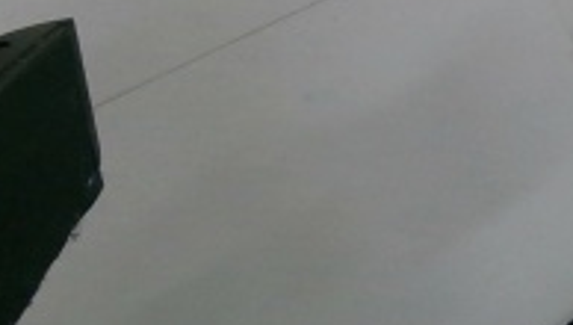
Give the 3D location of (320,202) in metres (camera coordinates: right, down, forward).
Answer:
(0.009, 0.010, 0.162)

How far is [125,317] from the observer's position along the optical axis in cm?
15.3

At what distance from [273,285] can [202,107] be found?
0.049 meters

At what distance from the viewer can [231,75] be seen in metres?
0.172

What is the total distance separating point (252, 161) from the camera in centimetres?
16.5

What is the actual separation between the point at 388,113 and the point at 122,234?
0.238 feet

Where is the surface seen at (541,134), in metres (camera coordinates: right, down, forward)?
(0.070, -0.008, 0.169)

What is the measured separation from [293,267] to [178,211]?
1.22 inches

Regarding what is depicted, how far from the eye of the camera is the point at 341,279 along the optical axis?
0.513 feet

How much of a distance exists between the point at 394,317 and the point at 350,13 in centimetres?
8.3

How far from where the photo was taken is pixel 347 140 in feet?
0.549

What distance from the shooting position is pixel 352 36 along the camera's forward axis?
0.580 ft

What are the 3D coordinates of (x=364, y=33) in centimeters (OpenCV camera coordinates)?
(2.2, -3.6, 17.7)

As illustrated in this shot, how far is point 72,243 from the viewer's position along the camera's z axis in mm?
158

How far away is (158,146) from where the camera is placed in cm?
16.6

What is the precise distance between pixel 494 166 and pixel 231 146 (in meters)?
0.069

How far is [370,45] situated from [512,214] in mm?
60

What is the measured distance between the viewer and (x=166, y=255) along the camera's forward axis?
157 millimetres
